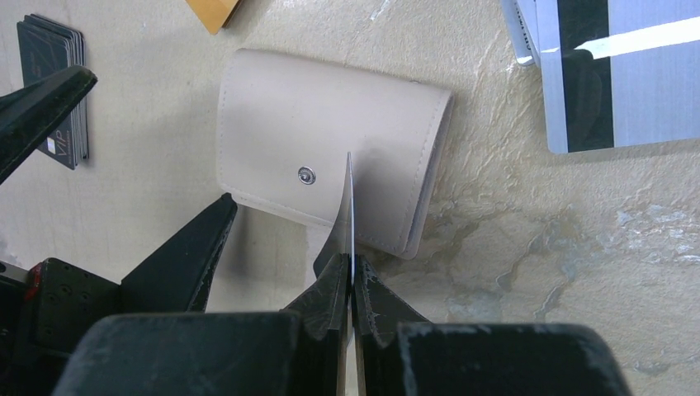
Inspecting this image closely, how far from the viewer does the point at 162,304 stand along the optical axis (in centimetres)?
17.2

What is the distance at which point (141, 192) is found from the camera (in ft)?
0.815

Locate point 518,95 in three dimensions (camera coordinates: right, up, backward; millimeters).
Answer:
(61, 41, -134)

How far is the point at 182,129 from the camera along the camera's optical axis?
0.215 meters

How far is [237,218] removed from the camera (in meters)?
0.215

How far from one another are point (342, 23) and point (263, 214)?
109mm

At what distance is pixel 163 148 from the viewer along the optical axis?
226mm

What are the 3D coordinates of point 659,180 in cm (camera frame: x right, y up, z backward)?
(10.5, 0.8, -12.3)

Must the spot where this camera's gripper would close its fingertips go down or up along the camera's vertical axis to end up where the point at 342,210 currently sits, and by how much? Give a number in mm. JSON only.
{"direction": "up", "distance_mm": 23}

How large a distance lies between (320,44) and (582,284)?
151 millimetres

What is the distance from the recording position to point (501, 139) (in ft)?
0.463

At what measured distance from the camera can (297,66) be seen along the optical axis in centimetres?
16.2

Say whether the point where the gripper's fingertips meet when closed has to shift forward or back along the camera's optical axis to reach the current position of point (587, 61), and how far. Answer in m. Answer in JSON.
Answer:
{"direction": "back", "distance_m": 0.039}

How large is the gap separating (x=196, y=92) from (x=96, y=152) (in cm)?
11.7

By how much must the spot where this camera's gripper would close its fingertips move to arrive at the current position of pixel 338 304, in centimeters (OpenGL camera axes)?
(-0.3, 0.1, 5.9)

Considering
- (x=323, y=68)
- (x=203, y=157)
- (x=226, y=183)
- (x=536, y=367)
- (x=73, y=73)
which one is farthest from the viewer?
(x=203, y=157)

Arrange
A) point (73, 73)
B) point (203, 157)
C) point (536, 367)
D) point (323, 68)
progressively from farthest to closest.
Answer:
point (203, 157) > point (323, 68) > point (73, 73) > point (536, 367)

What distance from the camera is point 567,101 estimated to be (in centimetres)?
11.4

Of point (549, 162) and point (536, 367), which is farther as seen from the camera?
point (549, 162)

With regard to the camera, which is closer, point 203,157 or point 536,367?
point 536,367

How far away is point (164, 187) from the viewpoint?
0.236 metres

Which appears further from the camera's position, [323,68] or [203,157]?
[203,157]

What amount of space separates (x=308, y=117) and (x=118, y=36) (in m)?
0.153

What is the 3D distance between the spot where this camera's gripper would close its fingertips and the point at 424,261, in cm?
4.0

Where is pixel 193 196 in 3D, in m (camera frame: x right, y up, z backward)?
(-0.104, 0.004, -0.227)

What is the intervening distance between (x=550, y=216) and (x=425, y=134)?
0.059m

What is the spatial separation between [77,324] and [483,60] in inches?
8.08
